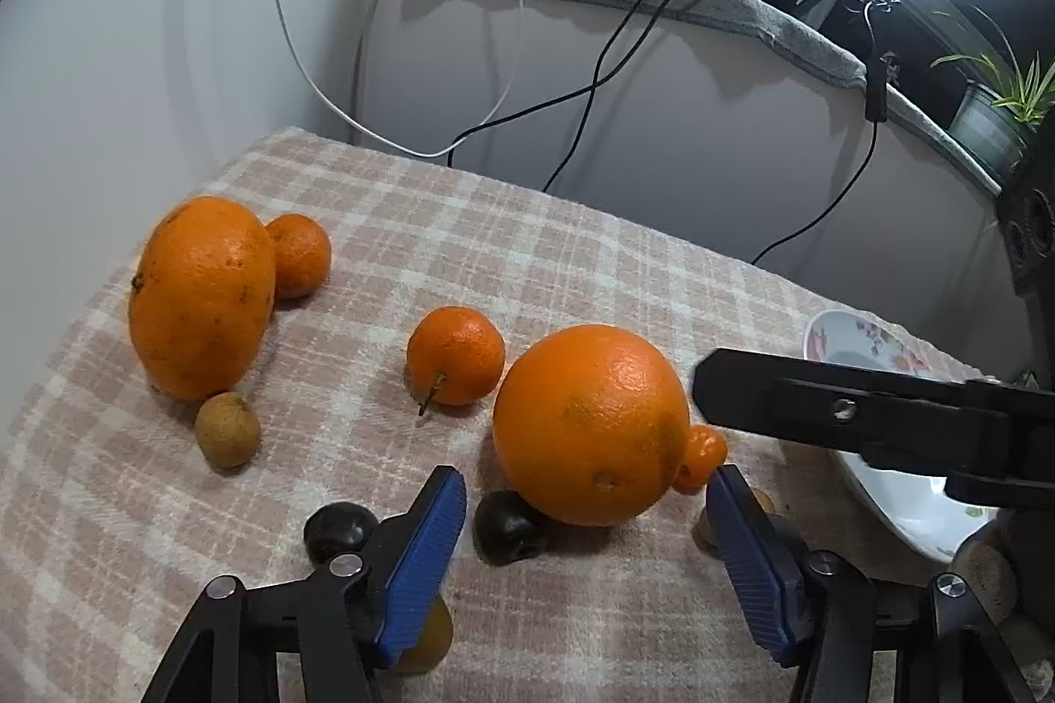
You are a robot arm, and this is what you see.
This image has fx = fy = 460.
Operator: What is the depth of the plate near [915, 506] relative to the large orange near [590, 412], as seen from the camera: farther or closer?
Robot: farther
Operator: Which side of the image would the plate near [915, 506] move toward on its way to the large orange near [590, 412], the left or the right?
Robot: left
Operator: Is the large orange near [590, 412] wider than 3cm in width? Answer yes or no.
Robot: Yes
